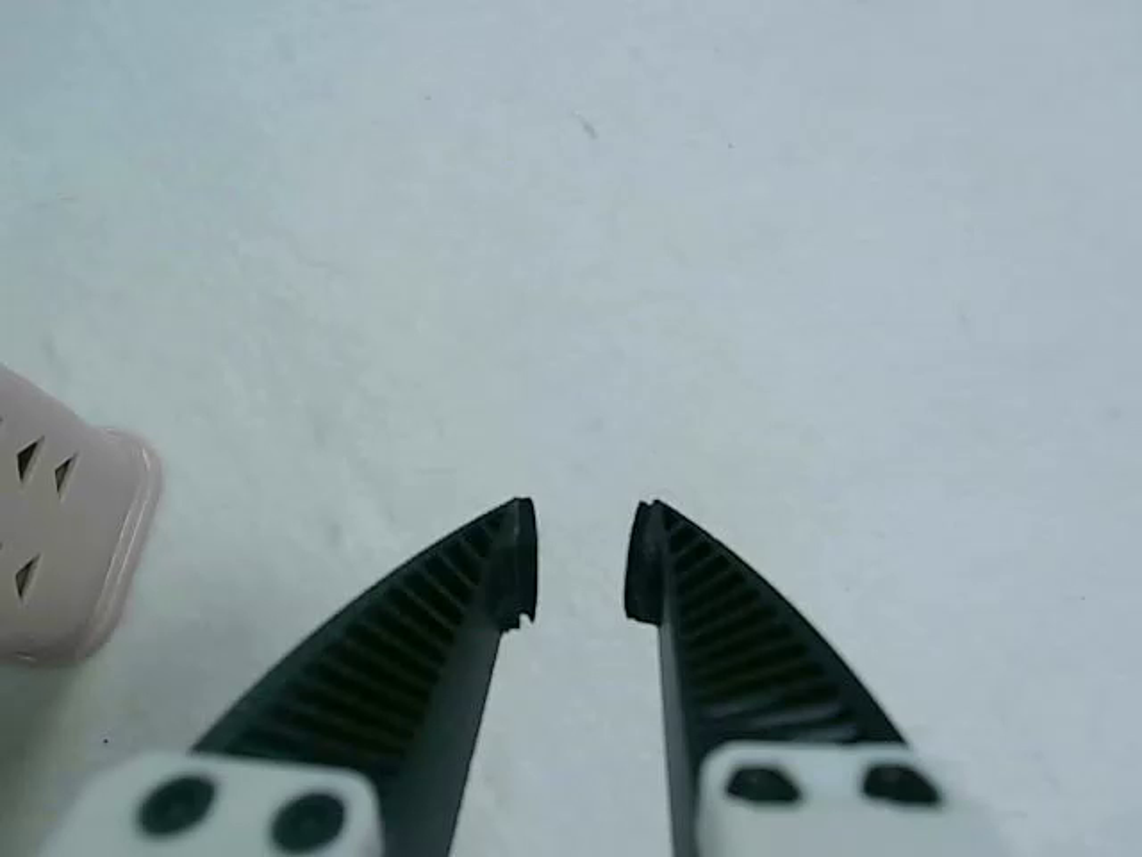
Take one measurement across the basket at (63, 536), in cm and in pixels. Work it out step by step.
True size ~ 7.0 cm
Edges: (81, 418), (81, 659)
Size in the image = 659 - 418 = 241 px
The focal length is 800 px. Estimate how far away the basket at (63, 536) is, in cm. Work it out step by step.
Distance = focal length * true size / size in the image = 800 * 7.0 / 241 = 23.2 cm
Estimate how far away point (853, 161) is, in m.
0.323
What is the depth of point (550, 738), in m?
0.245
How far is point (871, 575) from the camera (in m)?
0.269
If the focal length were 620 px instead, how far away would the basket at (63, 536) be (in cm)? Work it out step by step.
Distance = focal length * true size / size in the image = 620 * 7.0 / 241 = 18.0 cm
